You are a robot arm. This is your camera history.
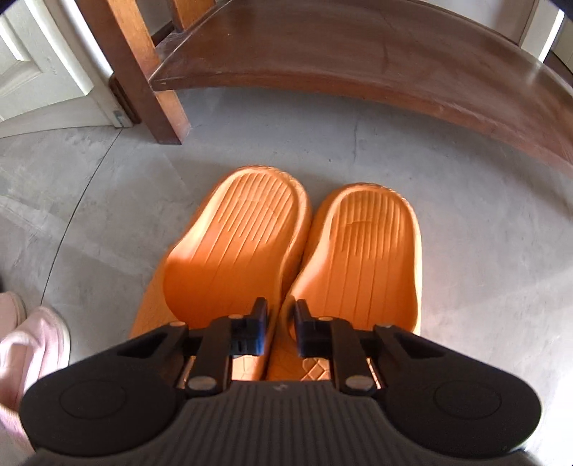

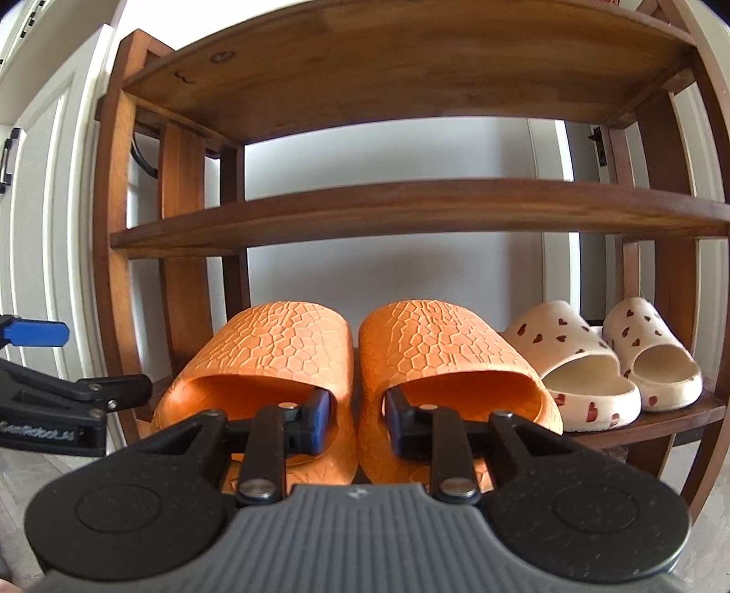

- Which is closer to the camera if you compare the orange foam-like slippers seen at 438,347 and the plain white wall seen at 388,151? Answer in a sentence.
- The nearer one is the orange foam-like slippers.
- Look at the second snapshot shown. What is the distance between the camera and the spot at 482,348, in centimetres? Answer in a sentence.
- I'd estimate 12.3 cm.
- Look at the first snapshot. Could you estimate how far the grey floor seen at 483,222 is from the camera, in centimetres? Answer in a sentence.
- The depth is 19.9 cm.
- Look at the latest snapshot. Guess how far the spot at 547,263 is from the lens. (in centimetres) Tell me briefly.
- About 63.4 cm from the camera.
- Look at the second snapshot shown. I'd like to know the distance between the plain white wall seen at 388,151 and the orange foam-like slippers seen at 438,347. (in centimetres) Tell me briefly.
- 60.8 cm or so.
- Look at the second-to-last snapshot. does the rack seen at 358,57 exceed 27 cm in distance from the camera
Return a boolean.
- false
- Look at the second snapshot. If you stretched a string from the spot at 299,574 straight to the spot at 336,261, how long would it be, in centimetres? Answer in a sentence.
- The distance is about 65.8 cm.
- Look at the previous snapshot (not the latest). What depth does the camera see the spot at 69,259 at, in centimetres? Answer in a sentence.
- It's 21.1 cm away.
